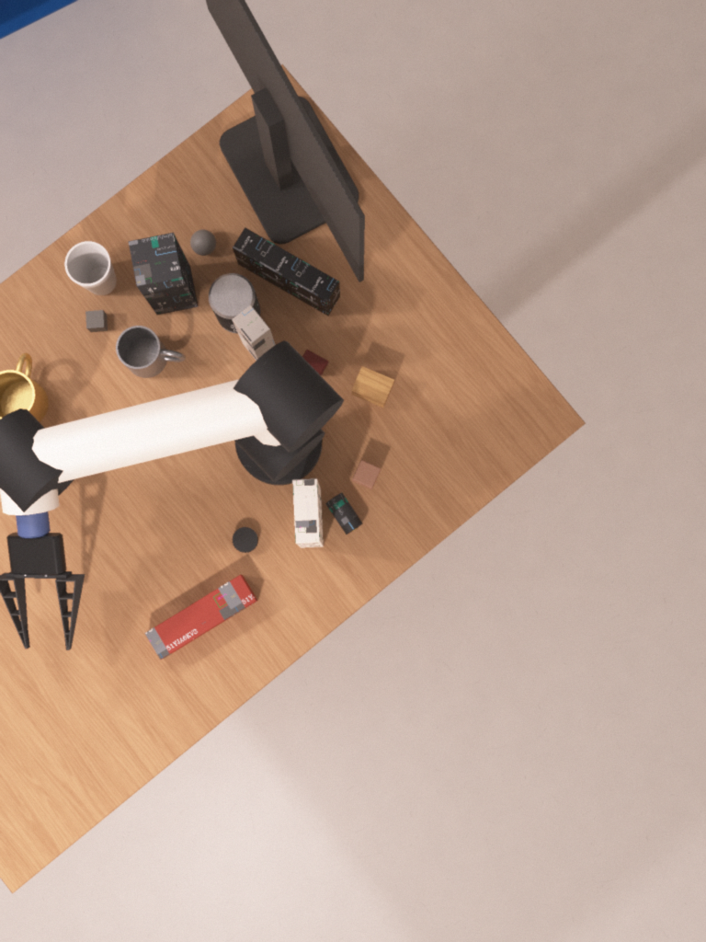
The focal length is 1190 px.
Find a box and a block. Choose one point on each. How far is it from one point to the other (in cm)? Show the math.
Box: at (308, 513), depth ~ 177.0 cm
Block: at (372, 386), depth ~ 192.4 cm
Gap across the image ~ 22.3 cm
Depth gap = 192.4 - 177.0 = 15.4 cm
Total distance = sqrt(gap across the image**2 + depth gap**2) = sqrt(22.3**2 + 15.4**2) = 27.1 cm
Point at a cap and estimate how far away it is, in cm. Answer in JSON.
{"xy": [244, 539], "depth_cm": 191.9}
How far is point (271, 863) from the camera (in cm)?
265.1
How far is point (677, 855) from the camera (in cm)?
264.9
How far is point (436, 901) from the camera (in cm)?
264.0
